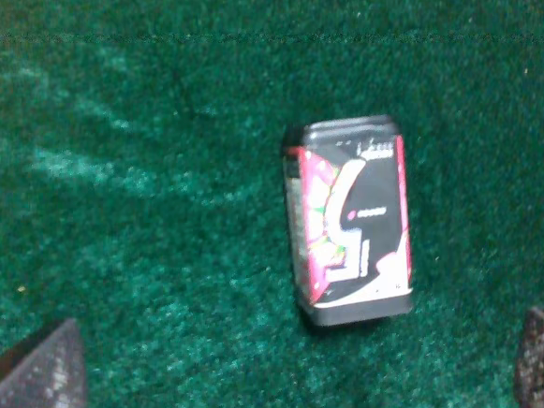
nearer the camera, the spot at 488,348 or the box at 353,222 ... box at 353,222
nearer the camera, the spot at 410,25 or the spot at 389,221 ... spot at 389,221
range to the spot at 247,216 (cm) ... 25.0
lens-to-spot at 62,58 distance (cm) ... 22.9
